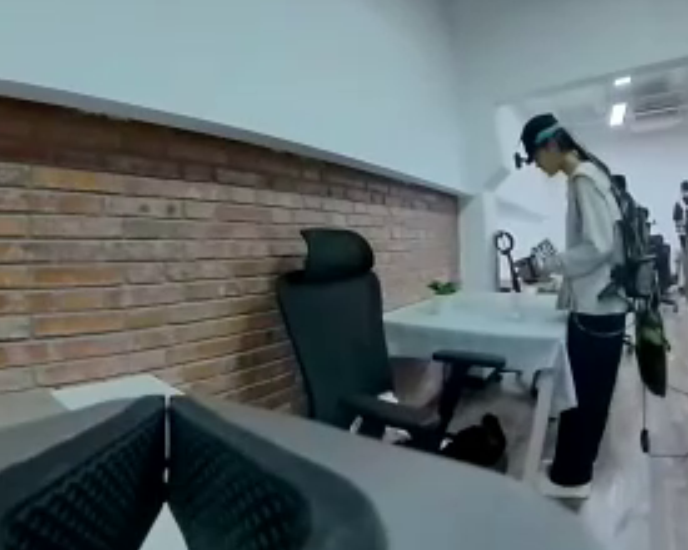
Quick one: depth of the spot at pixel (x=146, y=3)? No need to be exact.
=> Depth: 68 cm.
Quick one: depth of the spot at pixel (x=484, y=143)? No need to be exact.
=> Depth: 279 cm.
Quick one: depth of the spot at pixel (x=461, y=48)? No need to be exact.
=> Depth: 274 cm.
